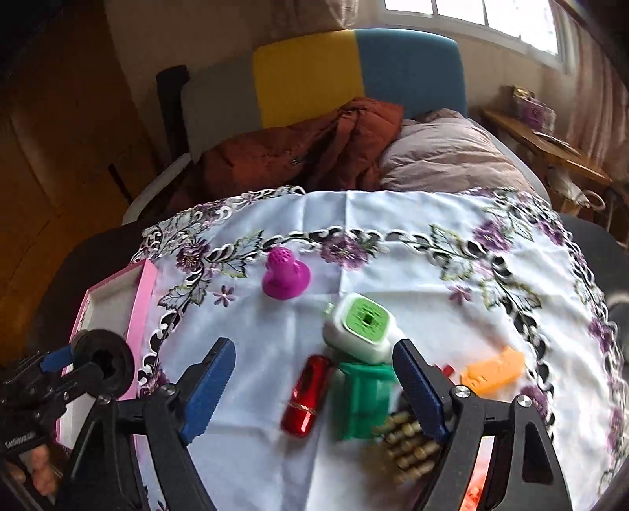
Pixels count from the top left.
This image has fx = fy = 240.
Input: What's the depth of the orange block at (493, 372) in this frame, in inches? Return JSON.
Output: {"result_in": 5.9}
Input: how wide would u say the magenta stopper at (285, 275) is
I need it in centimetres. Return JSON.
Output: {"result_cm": 5.1}
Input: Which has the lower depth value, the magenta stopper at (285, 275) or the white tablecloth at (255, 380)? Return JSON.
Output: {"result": "white tablecloth"}
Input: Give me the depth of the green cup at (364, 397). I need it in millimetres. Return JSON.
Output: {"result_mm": 150}
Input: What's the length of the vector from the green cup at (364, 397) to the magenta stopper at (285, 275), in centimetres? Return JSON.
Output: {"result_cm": 14.8}
